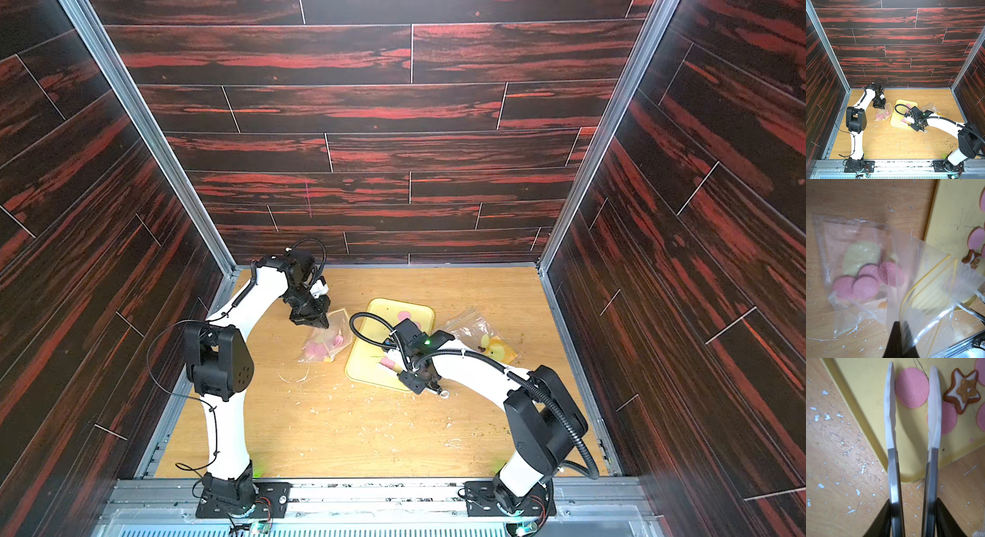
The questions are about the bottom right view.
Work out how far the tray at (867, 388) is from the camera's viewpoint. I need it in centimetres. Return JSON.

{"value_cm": 12.8}

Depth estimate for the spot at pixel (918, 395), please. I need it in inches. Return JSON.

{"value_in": 5.0}

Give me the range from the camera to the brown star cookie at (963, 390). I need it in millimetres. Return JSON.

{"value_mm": 110}

